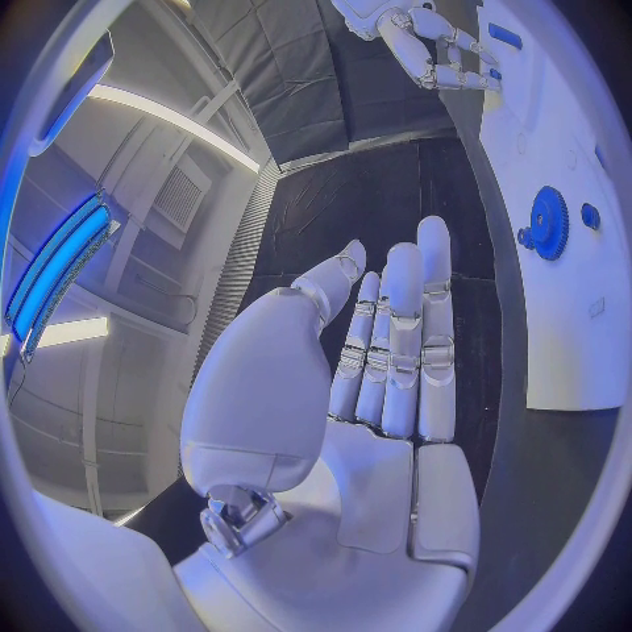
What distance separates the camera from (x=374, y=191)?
878 mm

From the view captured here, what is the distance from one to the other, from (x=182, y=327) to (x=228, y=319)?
2.236ft

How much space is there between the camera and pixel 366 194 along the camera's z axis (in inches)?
35.23

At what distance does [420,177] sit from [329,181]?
0.57m

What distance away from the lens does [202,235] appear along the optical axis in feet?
5.08

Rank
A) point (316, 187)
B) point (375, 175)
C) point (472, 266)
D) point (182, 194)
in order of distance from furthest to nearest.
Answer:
point (182, 194) > point (316, 187) > point (375, 175) > point (472, 266)

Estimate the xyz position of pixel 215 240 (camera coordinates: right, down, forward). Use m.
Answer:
(-1.012, -0.606, 1.505)

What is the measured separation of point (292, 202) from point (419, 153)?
0.87 meters

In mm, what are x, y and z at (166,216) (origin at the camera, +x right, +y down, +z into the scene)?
(-1473, -784, 1245)

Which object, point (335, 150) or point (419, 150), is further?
point (335, 150)

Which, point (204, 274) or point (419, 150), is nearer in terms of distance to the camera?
point (419, 150)

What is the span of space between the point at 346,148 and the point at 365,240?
706 millimetres

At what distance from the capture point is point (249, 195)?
1537mm

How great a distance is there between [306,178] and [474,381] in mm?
1387

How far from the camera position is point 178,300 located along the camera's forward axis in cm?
147.6

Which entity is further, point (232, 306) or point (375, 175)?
point (232, 306)

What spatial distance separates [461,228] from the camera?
63.3 cm

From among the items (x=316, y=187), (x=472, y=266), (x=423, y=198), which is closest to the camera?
(x=472, y=266)

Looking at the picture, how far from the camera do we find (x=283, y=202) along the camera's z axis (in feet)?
3.94

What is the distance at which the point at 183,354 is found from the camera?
127.9 cm

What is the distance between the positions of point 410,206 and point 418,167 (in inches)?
10.19

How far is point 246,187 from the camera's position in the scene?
5.271ft

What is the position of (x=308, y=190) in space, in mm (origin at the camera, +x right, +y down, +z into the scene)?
(-74, -704, 1111)
